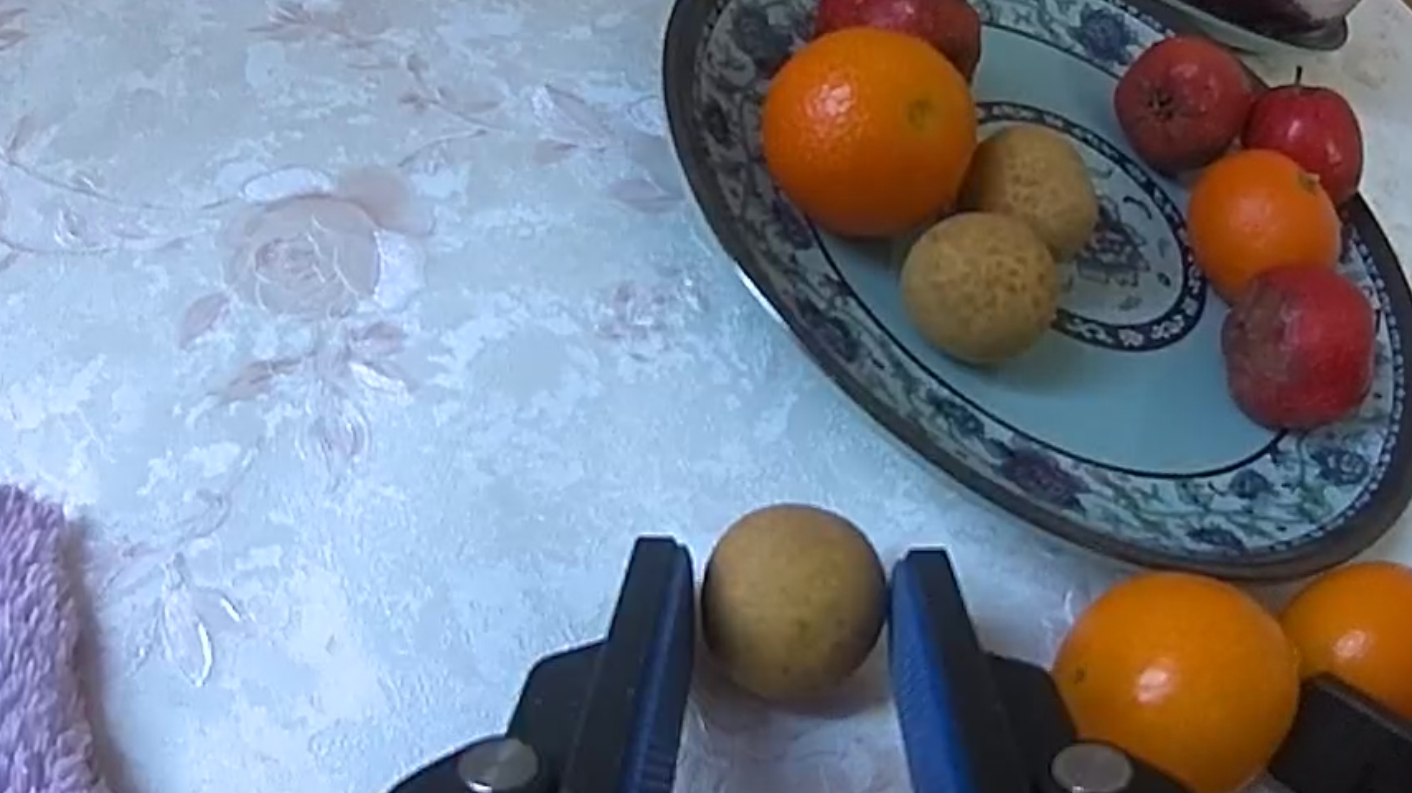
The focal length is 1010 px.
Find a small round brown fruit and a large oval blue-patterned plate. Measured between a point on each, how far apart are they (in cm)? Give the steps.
Small round brown fruit: pixel (982, 281), depth ≈ 15.1 cm
Large oval blue-patterned plate: pixel (1110, 437), depth ≈ 16.5 cm
Difference in the image plane ≈ 3.7 cm
Depth difference = 16.5 − 15.1 = 1.4 cm
Total distance = √(difference in the image plane² + depth difference²) = √(3.7² + 1.4²) = 4.0 cm
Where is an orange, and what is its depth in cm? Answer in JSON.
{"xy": [1173, 668], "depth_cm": 11.2}
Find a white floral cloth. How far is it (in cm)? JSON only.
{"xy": [240, 198], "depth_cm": 14.5}
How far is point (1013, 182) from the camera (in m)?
0.17
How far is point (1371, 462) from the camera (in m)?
0.17
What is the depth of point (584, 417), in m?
0.14
